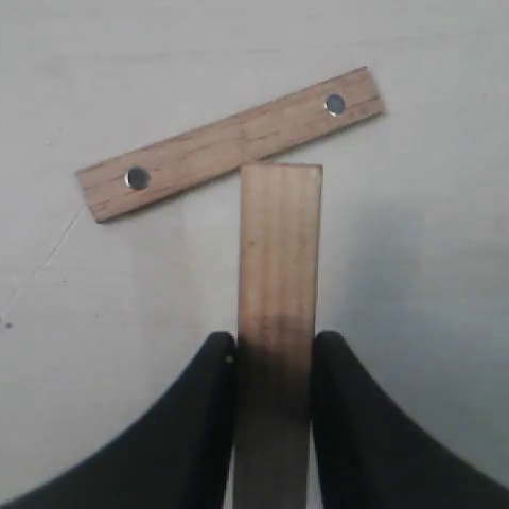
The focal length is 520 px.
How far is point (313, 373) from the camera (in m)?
0.095
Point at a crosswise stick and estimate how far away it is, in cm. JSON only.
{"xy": [280, 193], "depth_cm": 10.2}
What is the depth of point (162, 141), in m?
0.183
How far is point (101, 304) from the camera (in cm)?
18.0
